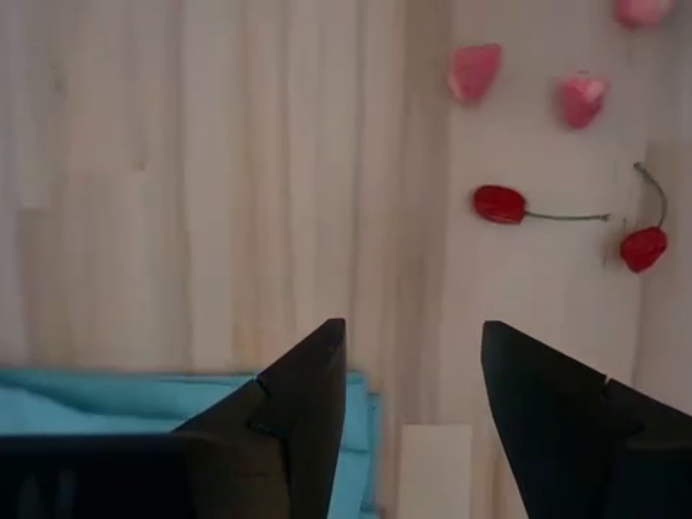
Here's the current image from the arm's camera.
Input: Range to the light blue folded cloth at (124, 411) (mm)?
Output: around 264 millimetres
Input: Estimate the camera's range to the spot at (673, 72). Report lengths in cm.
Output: around 24.9 centimetres
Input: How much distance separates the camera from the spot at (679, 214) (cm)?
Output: around 25.5 centimetres
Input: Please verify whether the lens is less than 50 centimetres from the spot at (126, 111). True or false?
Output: true
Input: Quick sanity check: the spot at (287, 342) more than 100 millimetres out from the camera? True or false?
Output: true
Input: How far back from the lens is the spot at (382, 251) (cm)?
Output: around 26.1 centimetres
